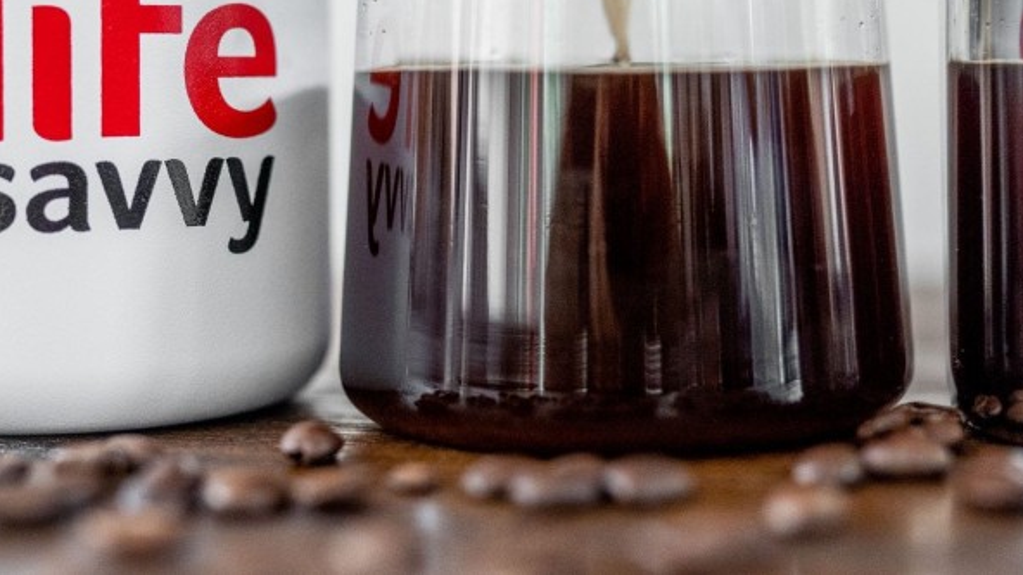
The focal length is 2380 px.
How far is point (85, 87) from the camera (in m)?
0.417
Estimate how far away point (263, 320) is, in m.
0.438
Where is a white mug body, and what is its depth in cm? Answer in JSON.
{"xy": [63, 140], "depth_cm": 41.6}
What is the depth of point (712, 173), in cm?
39.8
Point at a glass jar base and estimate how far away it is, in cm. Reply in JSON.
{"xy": [621, 417], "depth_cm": 39.4}
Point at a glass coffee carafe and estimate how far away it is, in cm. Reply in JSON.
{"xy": [622, 137], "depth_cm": 39.7}
